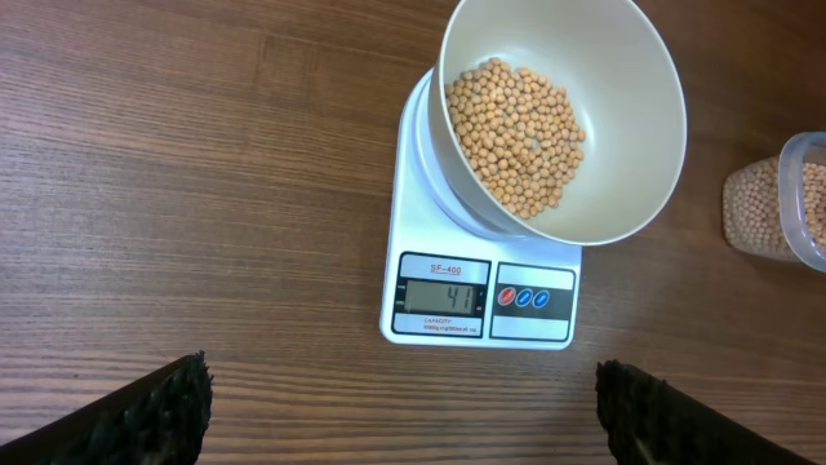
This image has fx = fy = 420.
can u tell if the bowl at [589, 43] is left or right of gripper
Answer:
Right.
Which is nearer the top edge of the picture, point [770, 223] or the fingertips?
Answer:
Point [770, 223].
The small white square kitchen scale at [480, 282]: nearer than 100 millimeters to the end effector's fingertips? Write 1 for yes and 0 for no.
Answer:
0
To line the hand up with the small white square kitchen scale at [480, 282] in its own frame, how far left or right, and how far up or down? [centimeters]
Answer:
Right: 4.7 centimeters / down: 8.9 centimeters.
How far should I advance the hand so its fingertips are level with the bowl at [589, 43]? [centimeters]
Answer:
Approx. 24.4 centimeters.
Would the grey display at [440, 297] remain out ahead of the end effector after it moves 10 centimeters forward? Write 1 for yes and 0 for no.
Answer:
1
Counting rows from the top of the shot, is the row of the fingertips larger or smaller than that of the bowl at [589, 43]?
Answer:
Larger.
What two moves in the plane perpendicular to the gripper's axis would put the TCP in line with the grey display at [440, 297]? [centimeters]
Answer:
Right: 1.8 centimeters / down: 9.4 centimeters.
